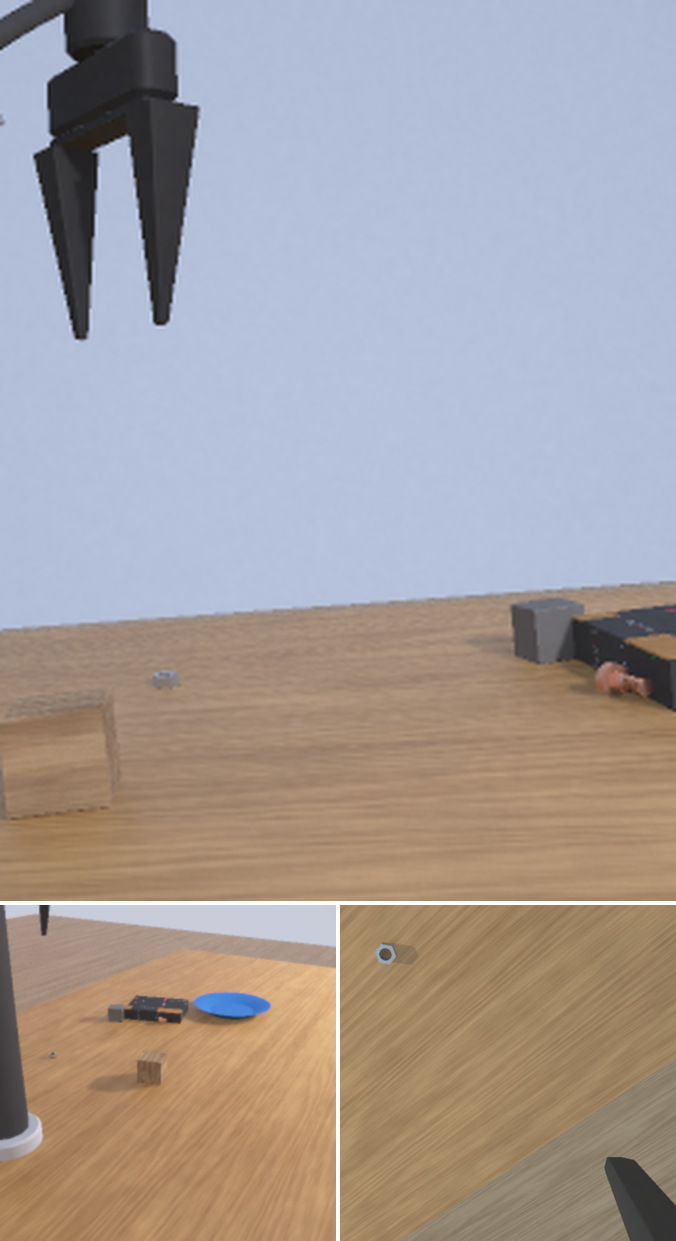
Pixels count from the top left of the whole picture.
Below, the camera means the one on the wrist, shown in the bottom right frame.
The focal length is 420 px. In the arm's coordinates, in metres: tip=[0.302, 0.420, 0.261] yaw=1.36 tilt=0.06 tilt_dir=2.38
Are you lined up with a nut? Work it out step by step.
Nut: at (383, 959)
Where the gripper would land: (446, 975)
Offset right in the picture ≈ -0.045 m
Offset up in the picture ≈ 0.013 m
Picture right, in the arm's axes = (cos(yaw), sin(yaw)) = (cos(1.36), sin(1.36)) = (0.209, 0.978)
Picture up, in the arm's axes = (-sin(yaw), cos(yaw)) = (-0.978, 0.209)
Move = offset right × picture right + offset up × picture up = -0.045 × (0.209, 0.978) + 0.013 × (-0.978, 0.209) = (-0.022, -0.041) m
New position = tip + move = (0.302, 0.420) + (-0.022, -0.041) = (0.280, 0.379) m
Length of the move = √((-0.022)² + (-0.041)²) = 0.047 m
Lined up (within 0.02 m)? 0.047 ≥ 0.02, so no
